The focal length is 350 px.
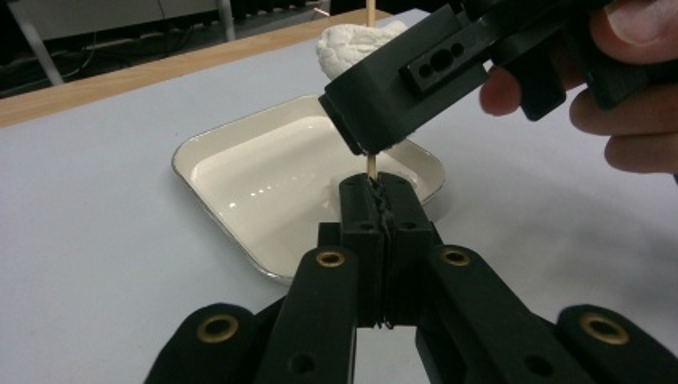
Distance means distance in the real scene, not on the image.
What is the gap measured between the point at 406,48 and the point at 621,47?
0.207 ft

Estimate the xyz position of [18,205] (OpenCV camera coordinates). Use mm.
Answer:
(-210, 9, 226)

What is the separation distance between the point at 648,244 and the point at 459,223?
127mm

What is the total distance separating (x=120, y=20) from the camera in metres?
1.435

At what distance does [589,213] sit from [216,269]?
25.8cm

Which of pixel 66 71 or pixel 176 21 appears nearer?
pixel 66 71

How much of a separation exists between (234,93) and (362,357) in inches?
10.75

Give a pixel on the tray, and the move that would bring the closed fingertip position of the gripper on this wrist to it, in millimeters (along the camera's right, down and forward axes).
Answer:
(240, 172), offset (-83, -23, 144)

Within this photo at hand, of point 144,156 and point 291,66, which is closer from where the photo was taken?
point 144,156

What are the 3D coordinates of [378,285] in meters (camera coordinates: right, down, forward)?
(0.009, 0.021, 0.080)

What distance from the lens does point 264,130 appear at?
29.1 centimetres

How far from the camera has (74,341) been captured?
6.57 inches

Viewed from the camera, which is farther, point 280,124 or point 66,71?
point 66,71

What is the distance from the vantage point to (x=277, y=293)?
191 millimetres

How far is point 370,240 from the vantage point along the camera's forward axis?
0.078 meters

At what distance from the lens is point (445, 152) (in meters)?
0.290

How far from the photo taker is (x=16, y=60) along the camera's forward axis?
1.475 meters

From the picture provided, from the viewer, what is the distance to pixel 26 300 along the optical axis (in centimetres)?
18.0
